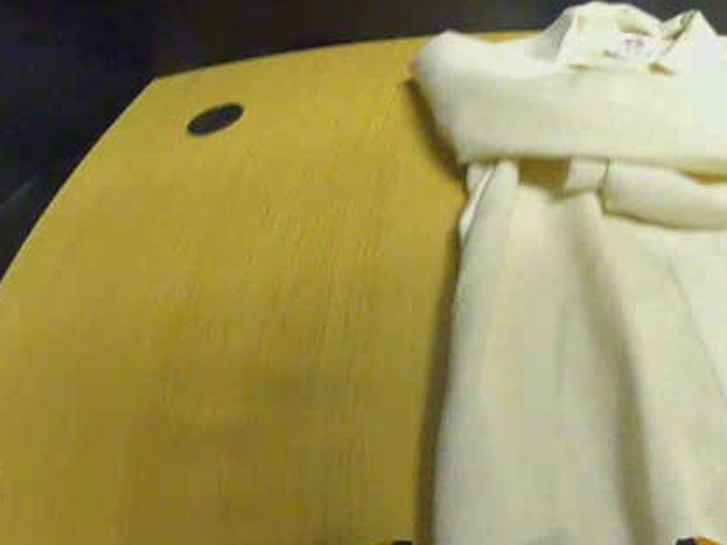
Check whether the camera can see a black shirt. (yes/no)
no
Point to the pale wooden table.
(200, 353)
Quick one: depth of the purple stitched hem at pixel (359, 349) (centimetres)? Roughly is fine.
no purple stitched hem in view
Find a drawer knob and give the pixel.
not in this picture
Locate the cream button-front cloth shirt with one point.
(694, 353)
